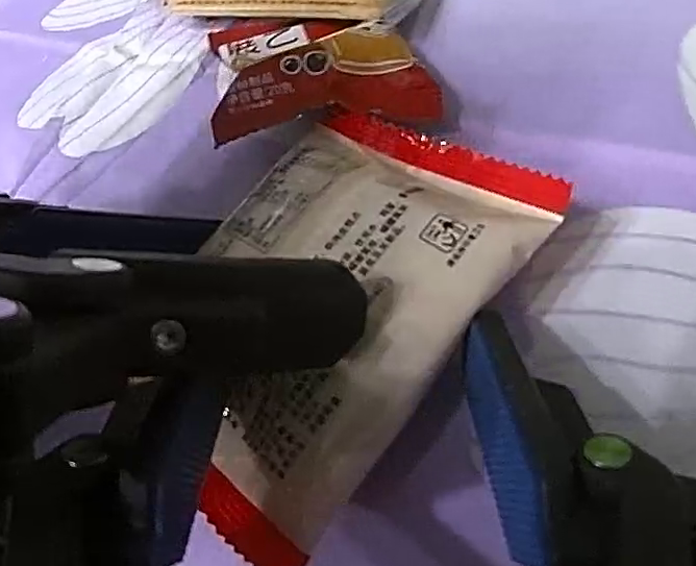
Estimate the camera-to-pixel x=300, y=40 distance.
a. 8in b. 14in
a.
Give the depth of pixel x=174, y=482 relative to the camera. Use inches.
3in.
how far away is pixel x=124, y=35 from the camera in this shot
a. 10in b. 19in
a.
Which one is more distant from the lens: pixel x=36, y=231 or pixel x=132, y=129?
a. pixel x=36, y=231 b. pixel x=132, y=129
b.
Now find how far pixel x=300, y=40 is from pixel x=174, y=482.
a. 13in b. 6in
b.
